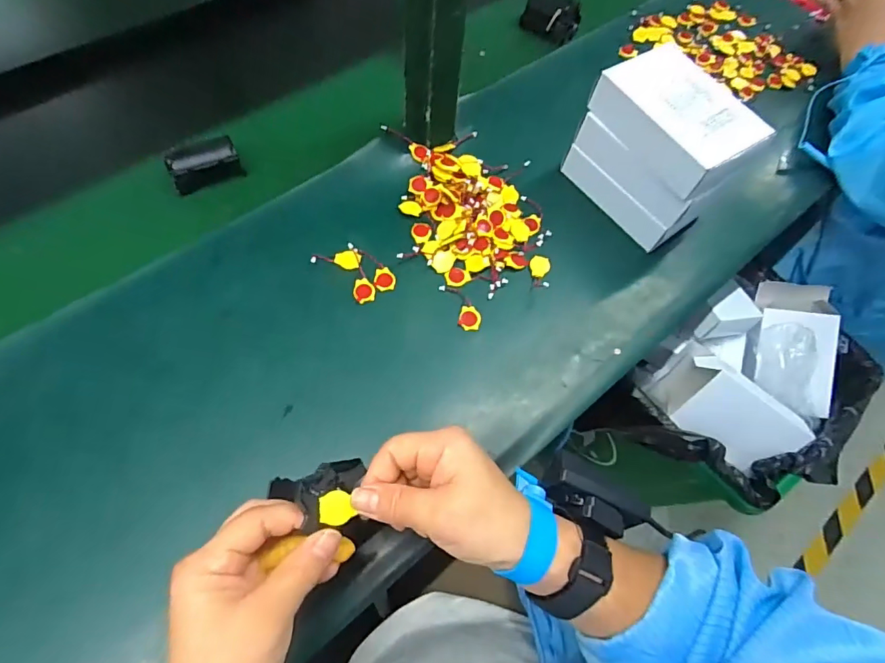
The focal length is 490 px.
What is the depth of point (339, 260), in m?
0.470
